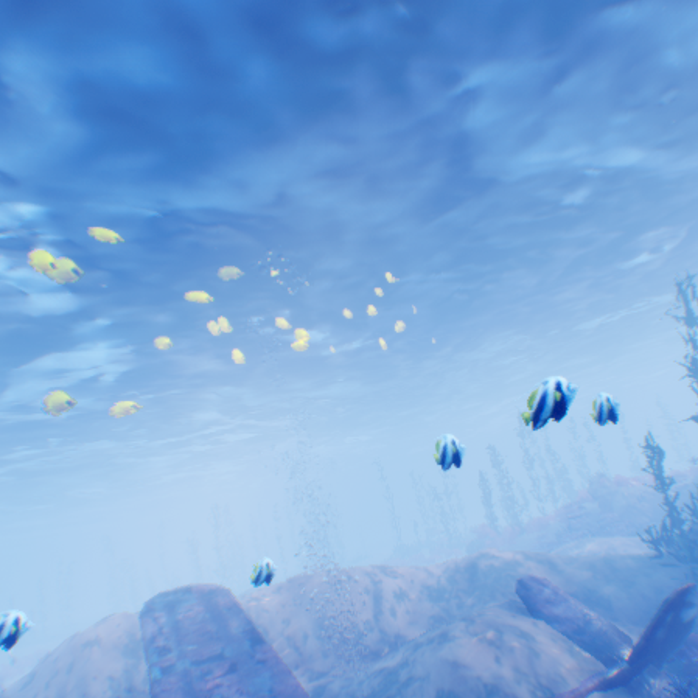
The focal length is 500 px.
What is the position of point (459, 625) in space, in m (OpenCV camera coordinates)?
(2.02, 5.06, 8.37)

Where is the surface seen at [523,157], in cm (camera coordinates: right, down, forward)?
(480, -510, 1374)

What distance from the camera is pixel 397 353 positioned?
28.5 m

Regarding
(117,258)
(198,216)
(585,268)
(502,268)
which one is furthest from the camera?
(585,268)

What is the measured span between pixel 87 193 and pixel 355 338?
46.2ft

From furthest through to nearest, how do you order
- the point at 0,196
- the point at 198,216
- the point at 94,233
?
the point at 198,216
the point at 0,196
the point at 94,233

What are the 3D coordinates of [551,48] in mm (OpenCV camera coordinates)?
(4215, -6076, 10582)

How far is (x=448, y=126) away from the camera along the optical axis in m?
12.2

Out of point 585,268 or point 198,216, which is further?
point 585,268

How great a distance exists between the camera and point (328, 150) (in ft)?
40.2

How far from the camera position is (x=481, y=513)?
72.8 meters

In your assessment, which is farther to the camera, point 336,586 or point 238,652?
point 336,586

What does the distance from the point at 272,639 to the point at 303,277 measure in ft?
37.1

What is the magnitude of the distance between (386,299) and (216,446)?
28152 mm

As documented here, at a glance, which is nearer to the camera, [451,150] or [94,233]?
[94,233]

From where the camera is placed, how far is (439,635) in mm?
8438

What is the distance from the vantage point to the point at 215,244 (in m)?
15.0

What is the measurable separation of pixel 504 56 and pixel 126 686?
15756 mm

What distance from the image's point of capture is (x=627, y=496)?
21.6 m

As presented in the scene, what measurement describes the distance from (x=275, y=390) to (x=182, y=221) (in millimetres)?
17886

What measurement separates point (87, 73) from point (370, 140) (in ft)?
18.3

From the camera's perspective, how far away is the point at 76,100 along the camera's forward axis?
33.0 ft

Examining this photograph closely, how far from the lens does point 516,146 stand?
13.3 m
